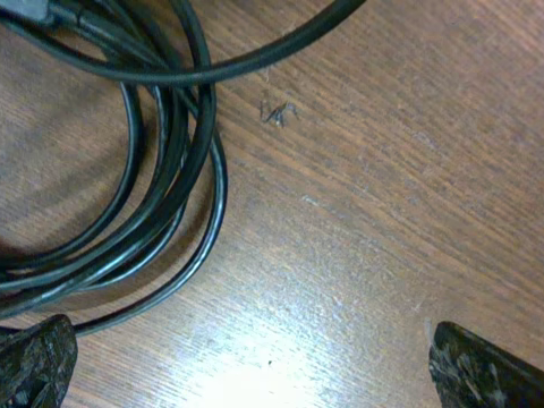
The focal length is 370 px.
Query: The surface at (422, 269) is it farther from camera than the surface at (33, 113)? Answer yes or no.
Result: Yes
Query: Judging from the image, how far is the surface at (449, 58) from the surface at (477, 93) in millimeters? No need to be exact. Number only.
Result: 21
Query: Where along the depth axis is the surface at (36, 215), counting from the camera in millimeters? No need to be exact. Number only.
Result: 148
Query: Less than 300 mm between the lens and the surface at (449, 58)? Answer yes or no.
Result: Yes
